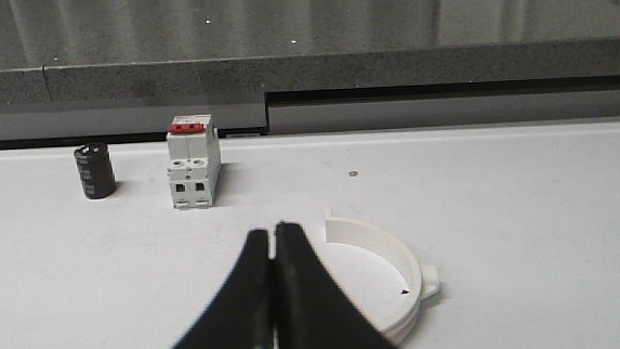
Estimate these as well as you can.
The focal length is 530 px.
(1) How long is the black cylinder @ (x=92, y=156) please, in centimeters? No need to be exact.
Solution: 5 cm
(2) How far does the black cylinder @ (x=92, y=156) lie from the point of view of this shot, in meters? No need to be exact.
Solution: 0.49 m
